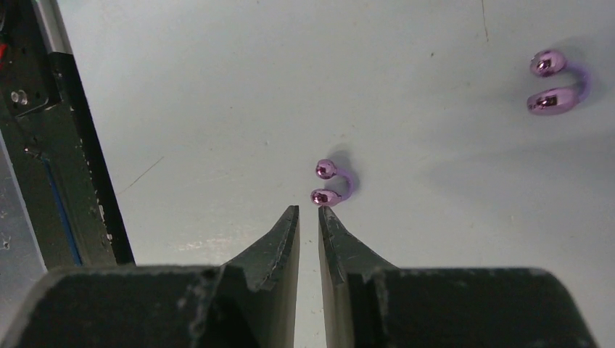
For the log: distance between the spot at x=595, y=206 and the spot at x=113, y=31 in metres? A rough figure will do. Answer: 0.34 m
Depth to the spot at x=595, y=206, please. Measure in metres. A rough figure will do. Answer: 0.15 m
quick q: the spot at x=523, y=238 farther from cam than the spot at x=34, y=216? (yes/no) Answer: No
